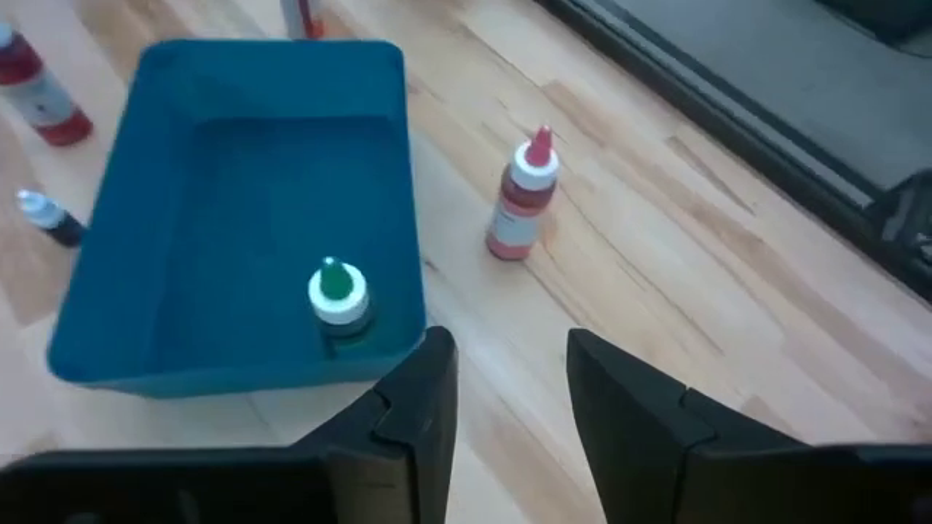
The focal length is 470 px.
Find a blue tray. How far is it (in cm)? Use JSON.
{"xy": [257, 181], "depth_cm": 37.2}
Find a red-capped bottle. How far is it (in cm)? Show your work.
Location: (31, 88)
Opposite edges: (12, 104), (50, 73)
Apparent size = √((50 − 12)² + (104 − 73)²) = 49 px
Physical size ≈ 3.3 cm
Depth = focal length × physical size ÷ apparent size = 470 × 3.3 ÷ 49 = 31.7 cm
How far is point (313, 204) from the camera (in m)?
0.37
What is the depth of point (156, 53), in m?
0.34
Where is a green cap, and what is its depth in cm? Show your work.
Location: (335, 275)
Opposite edges: (337, 259), (337, 299)
Apparent size = 299 − 259 = 40 px
Physical size ≈ 1.9 cm
Depth = focal length × physical size ÷ apparent size = 470 × 1.9 ÷ 40 = 22.3 cm
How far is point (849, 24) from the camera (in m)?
0.50
